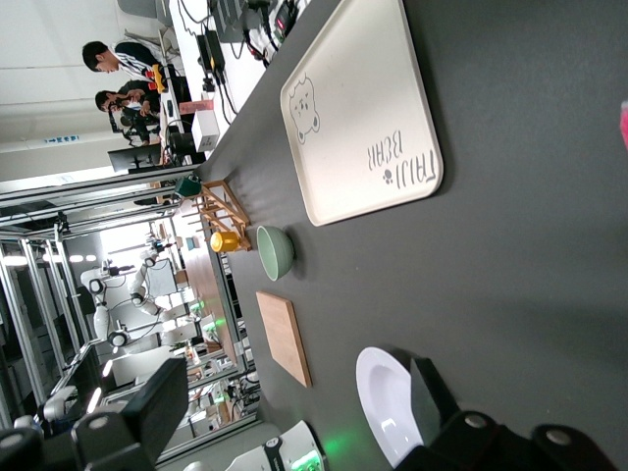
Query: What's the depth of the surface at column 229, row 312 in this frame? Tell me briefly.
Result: Somewhere near 2.42 meters.
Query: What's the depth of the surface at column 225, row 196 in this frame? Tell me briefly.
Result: Somewhere near 1.46 meters.
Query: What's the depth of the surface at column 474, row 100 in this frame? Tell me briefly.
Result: Somewhere near 0.35 meters.
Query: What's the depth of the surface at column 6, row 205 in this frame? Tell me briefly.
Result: Somewhere near 1.43 meters.
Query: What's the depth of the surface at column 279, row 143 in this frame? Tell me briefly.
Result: Somewhere near 0.82 meters.
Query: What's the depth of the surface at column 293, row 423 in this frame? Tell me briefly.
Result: Somewhere near 1.33 meters.
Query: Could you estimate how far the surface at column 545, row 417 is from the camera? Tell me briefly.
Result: Maybe 0.36 meters.
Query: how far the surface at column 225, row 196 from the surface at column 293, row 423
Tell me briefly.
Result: About 0.86 meters, straight-line.
